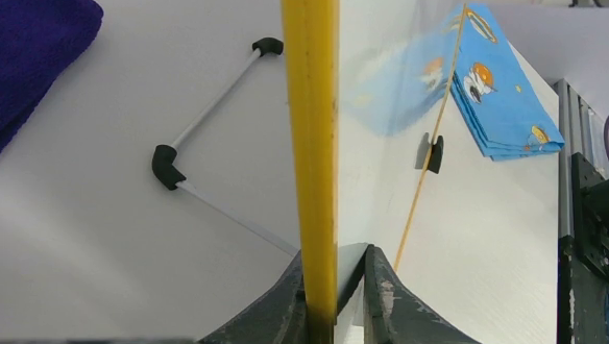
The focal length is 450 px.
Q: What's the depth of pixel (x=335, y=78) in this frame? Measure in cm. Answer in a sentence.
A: Its depth is about 6.6 cm.
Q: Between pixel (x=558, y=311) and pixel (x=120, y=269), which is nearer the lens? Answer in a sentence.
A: Pixel (x=120, y=269) is closer to the camera.
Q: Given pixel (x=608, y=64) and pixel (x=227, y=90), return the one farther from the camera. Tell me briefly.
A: Pixel (x=608, y=64), I'd say.
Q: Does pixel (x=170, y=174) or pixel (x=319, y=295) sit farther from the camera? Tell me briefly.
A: Farther: pixel (x=170, y=174)
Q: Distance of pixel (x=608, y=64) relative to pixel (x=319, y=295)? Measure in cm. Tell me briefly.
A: approx 81.6 cm
